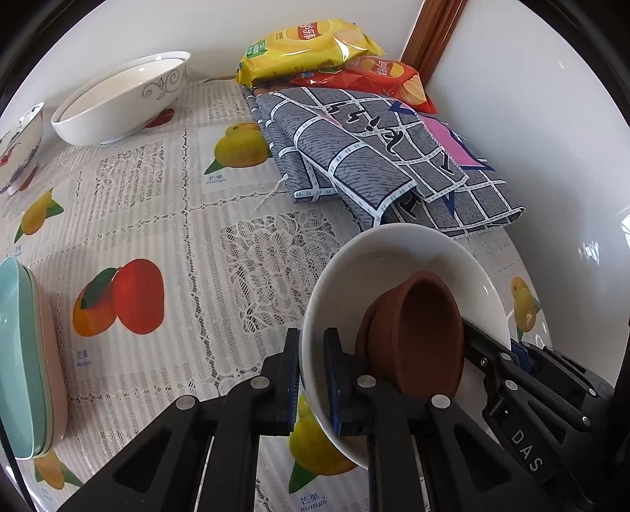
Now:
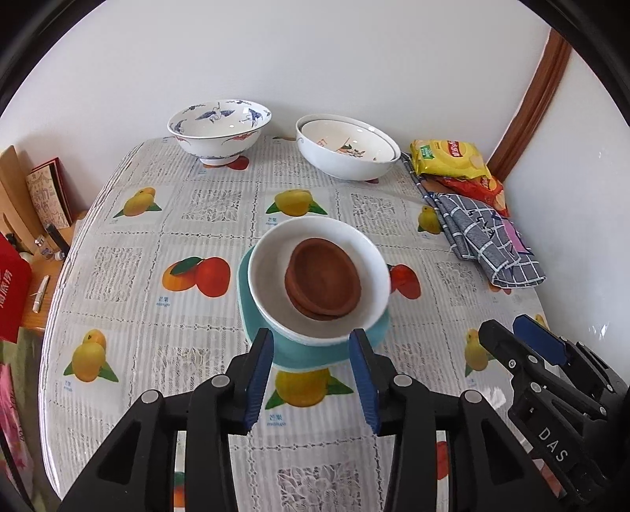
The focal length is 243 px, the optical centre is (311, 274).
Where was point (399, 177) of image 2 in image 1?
[215, 99]
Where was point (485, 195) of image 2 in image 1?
[384, 85]
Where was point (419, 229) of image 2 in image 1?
[211, 169]
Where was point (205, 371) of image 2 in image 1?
out of view
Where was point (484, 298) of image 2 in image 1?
hidden
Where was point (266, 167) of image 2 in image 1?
[44, 171]
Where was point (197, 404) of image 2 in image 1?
on the gripper
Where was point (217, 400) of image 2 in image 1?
on the gripper
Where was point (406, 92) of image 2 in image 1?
out of view
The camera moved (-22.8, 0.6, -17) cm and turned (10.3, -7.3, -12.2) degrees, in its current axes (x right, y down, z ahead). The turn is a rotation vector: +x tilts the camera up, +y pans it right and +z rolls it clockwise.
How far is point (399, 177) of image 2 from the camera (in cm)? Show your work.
Match in image 1: (215, 99)
Lens distortion: too large to triangulate
Depth ≈ 45.5 cm
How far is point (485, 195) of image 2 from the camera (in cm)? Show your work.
Match in image 1: (384, 85)
Lens distortion: too large to triangulate
Depth ≈ 42.8 cm
